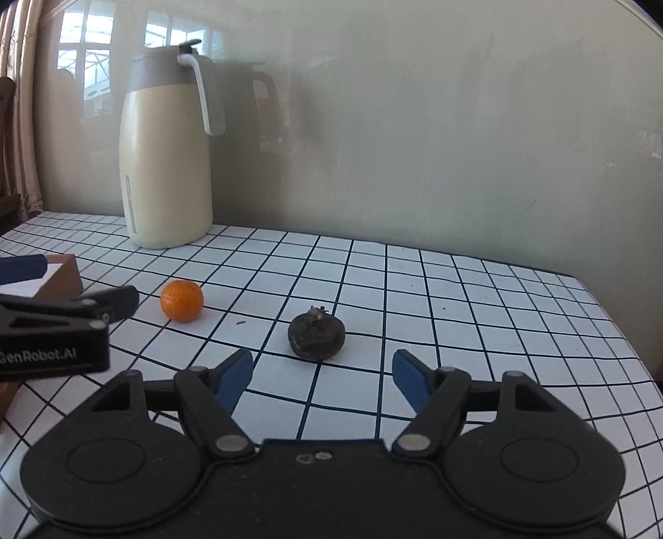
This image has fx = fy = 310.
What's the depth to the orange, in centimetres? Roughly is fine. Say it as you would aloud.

Twenty-four centimetres

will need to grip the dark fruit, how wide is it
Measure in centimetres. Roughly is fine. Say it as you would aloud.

Four centimetres

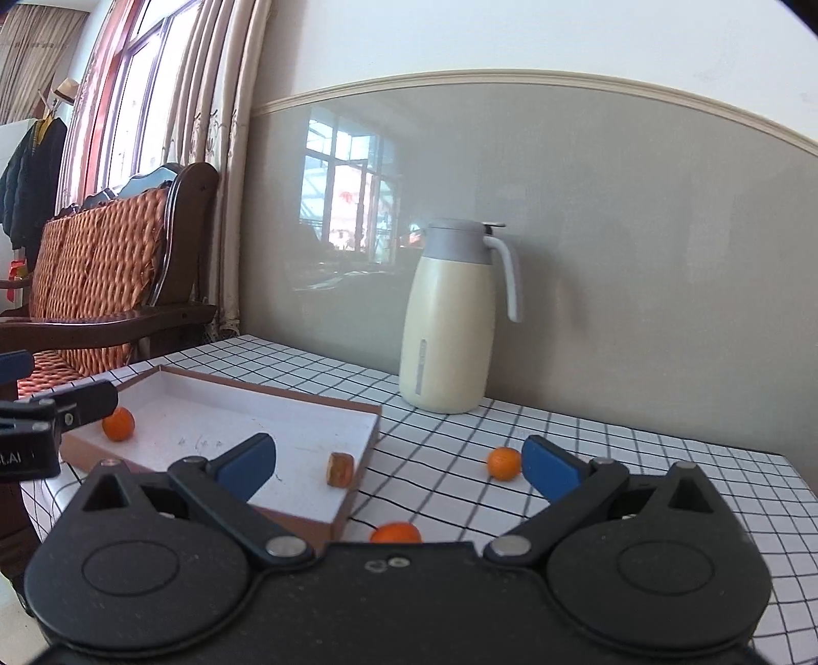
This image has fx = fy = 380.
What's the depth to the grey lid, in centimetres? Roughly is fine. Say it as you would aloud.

Fifty centimetres

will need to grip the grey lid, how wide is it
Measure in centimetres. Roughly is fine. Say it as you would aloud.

Eight centimetres

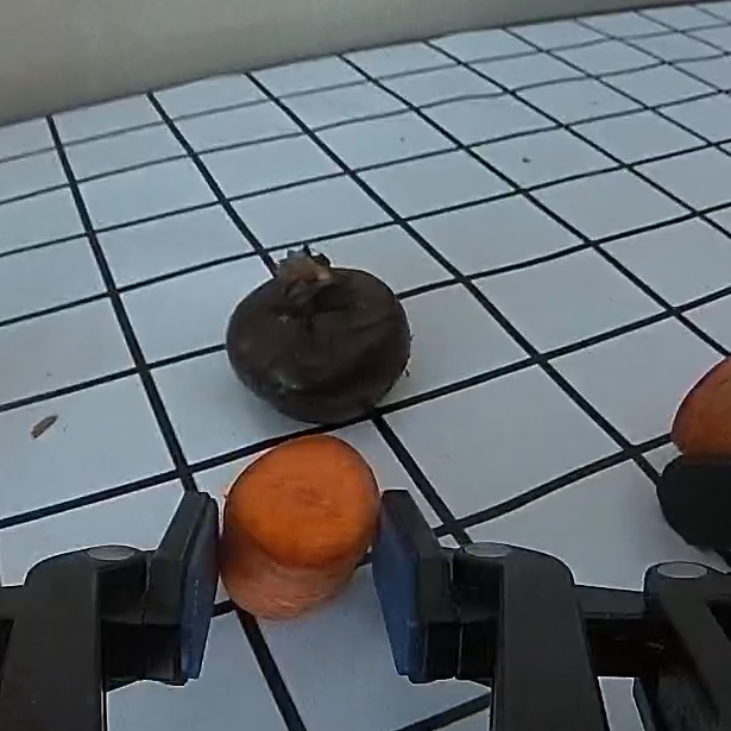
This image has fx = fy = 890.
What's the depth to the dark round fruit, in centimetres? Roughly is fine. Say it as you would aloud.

Twenty centimetres

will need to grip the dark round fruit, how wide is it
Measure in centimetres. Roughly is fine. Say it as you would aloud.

Four centimetres

